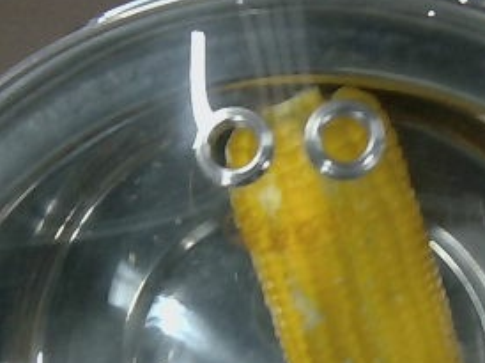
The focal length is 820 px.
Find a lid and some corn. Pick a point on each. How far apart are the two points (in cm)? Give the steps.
Lid: pixel (338, 200), depth ≈ 22.1 cm
Corn: pixel (342, 261), depth ≈ 22.4 cm
Offset across the image ≈ 1.6 cm
Depth offset = 22.4 - 22.1 = 0.3 cm
Total distance = √(offset across the image² + depth offset²) = √(1.6² + 0.3²) = 1.6 cm
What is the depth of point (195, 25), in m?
0.196
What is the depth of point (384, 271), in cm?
22.7
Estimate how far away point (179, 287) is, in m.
0.282
